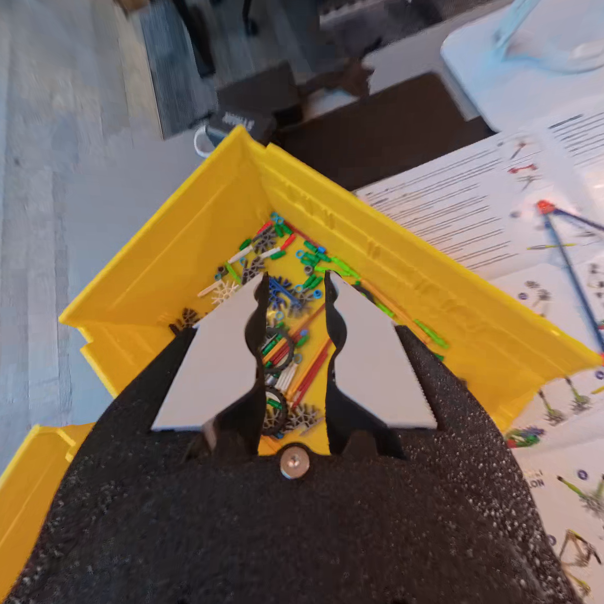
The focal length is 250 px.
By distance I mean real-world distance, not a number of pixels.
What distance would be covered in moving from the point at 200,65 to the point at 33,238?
4.108 ft

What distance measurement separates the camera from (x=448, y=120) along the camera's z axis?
28.3 centimetres

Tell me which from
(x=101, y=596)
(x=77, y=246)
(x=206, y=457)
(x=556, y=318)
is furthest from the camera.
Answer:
(x=77, y=246)

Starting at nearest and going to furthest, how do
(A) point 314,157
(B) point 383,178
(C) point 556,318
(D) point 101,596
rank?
(D) point 101,596
(C) point 556,318
(B) point 383,178
(A) point 314,157

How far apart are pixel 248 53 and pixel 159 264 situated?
168.4 cm

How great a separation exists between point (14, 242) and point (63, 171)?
17.78 inches

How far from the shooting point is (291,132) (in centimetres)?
32.0

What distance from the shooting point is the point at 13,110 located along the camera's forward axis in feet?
5.192

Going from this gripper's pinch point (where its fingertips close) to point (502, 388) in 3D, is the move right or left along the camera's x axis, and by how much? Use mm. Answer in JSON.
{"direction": "right", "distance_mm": 148}

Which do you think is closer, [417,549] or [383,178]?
[417,549]

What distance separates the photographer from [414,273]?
0.190m

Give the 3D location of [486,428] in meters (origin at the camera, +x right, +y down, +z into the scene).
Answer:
(0.046, 0.031, 0.063)

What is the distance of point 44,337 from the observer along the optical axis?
3.842 ft

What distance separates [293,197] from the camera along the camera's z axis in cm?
23.5

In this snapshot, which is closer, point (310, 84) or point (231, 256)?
point (231, 256)

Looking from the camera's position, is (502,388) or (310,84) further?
(310,84)

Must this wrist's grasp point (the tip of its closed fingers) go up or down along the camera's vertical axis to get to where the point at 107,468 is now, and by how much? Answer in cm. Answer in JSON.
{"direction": "down", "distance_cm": 5.0}

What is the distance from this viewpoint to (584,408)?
205mm

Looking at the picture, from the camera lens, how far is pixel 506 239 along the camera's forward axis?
24.3 cm

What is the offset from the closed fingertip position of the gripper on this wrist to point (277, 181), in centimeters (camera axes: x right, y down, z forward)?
(-2.2, -9.5, 7.7)

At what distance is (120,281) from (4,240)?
1850mm

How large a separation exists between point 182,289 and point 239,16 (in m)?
1.941

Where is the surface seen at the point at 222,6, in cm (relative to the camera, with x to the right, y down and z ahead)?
(-45.4, -168.3, 144.3)

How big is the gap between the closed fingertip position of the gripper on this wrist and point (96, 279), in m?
0.167

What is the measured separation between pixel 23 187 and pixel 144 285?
1931 mm

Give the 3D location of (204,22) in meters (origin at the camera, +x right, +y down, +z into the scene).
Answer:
(-0.551, -1.585, 1.439)

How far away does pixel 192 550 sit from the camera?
0.134ft
